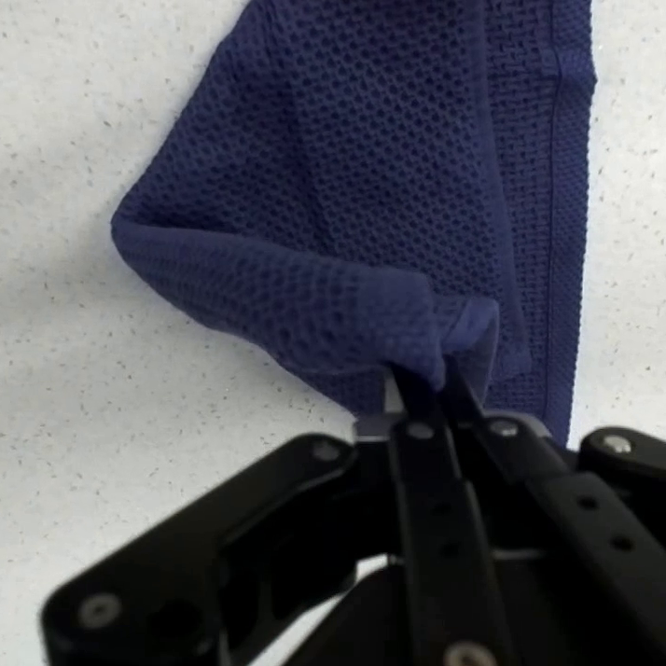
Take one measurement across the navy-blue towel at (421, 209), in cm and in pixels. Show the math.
True size ≈ 20.7 cm
Edges: (130, 189), (585, 221)
Size in the image = √((585 - 130)² + (221 - 189)²) = 456 px
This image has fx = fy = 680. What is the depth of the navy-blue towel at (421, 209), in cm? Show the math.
Distance = focal length · true size / size in the image = 680 · 20.7 / 456 = 30.9 cm
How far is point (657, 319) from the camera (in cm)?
35.7
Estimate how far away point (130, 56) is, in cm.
26.6
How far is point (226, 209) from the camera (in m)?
0.292
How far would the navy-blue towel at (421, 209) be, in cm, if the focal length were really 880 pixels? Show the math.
Distance = focal length · true size / size in the image = 880 · 20.7 / 456 = 39.9 cm
